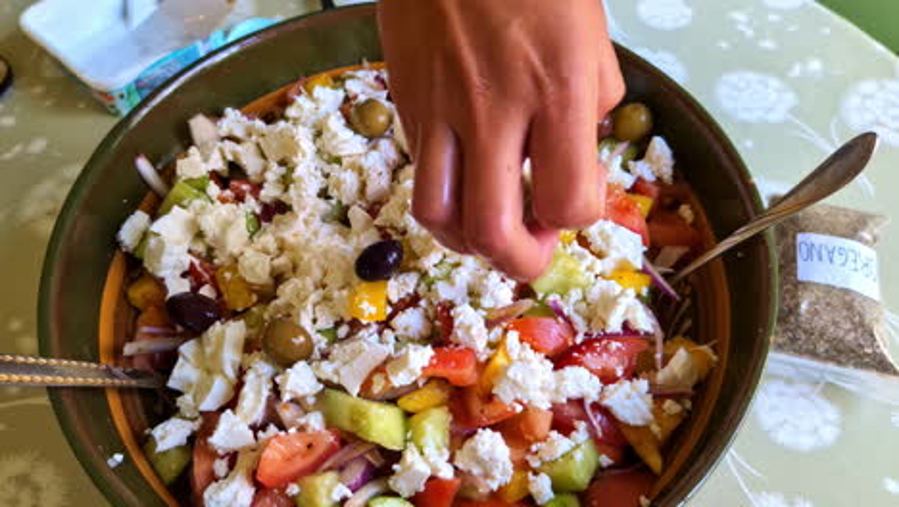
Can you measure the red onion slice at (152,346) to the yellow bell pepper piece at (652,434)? 22.3 centimeters.
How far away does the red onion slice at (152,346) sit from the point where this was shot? 52.5 centimeters.
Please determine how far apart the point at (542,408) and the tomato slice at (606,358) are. 3.8 centimeters.
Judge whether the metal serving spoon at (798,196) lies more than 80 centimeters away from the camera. No.
